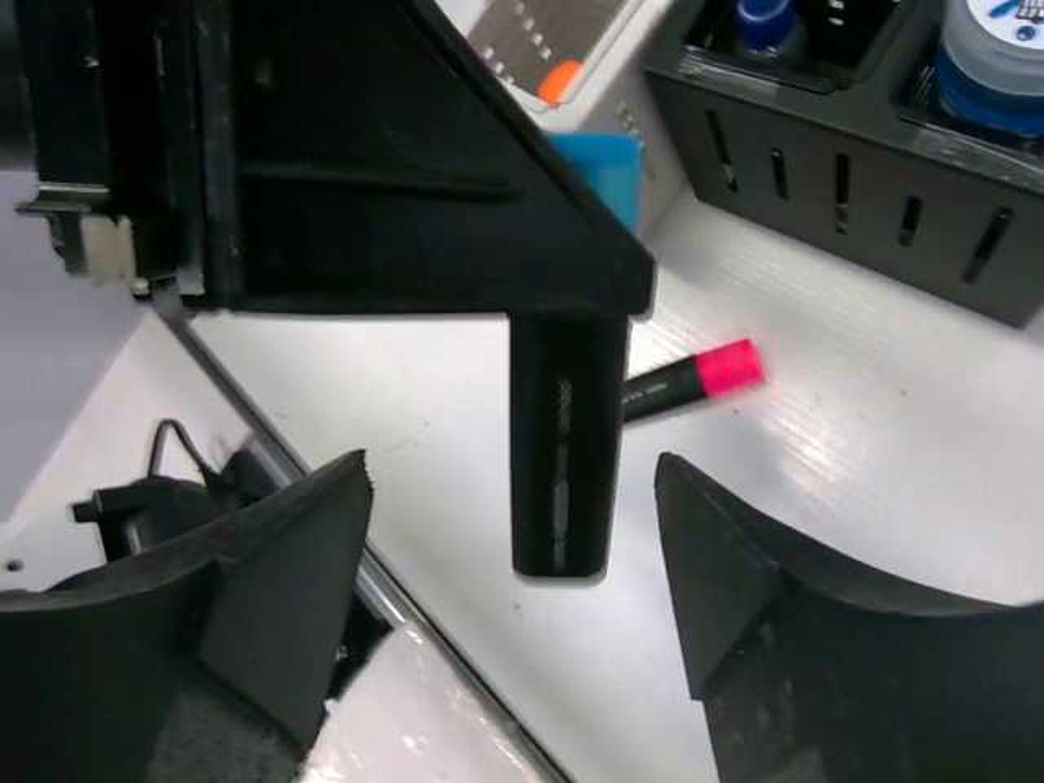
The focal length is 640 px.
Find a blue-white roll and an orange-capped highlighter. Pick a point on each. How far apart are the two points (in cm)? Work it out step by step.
Blue-white roll: pixel (987, 67), depth ≈ 20.4 cm
Orange-capped highlighter: pixel (558, 79), depth ≈ 31.1 cm
Gap across the image ≈ 14.3 cm
Depth gap = 31.1 - 20.4 = 10.7 cm
Total distance = sqrt(gap across the image^2 + depth gap^2) = sqrt(14.3^2 + 10.7^2) = 17.9 cm
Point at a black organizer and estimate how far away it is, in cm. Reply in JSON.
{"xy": [849, 181], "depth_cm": 27.4}
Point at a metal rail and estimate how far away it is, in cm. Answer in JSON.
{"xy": [279, 442], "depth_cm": 50.3}
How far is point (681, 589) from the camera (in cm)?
12.4
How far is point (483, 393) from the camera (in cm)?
43.6
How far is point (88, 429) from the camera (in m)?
0.599
